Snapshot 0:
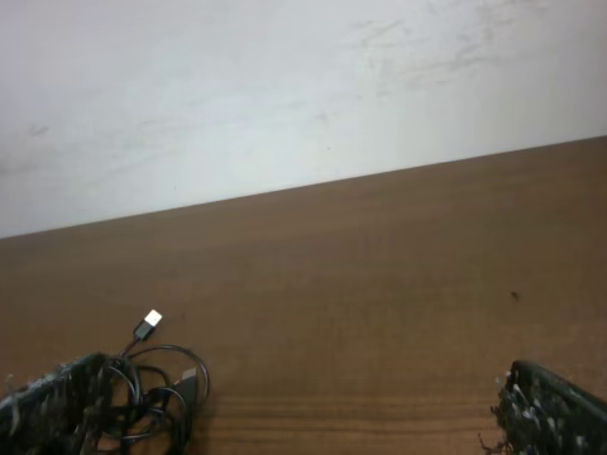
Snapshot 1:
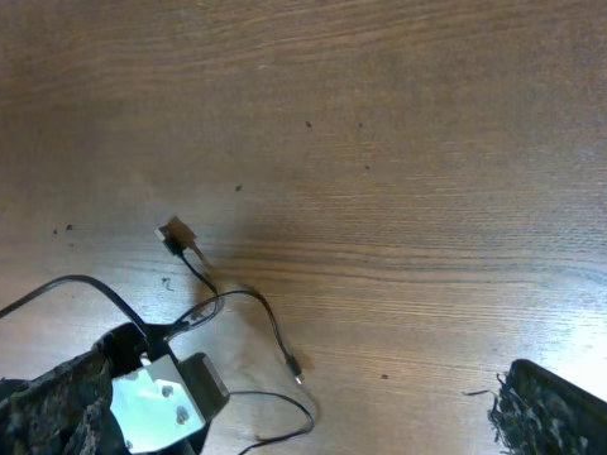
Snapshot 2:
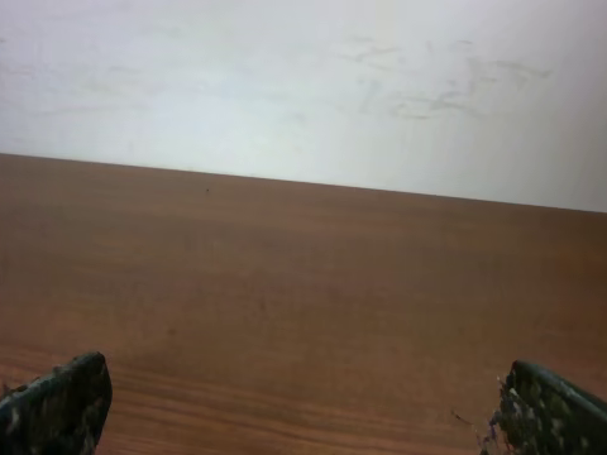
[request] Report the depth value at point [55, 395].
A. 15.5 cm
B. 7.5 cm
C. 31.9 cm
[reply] B.
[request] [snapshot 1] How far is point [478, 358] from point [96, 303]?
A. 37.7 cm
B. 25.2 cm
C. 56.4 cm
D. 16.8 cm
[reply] A.
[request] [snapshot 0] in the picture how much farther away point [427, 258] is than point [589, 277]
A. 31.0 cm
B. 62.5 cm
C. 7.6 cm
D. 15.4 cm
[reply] C.
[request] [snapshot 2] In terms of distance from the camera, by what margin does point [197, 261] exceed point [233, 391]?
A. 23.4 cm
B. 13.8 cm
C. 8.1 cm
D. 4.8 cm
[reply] B.
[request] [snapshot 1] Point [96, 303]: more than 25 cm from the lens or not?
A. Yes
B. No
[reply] A.
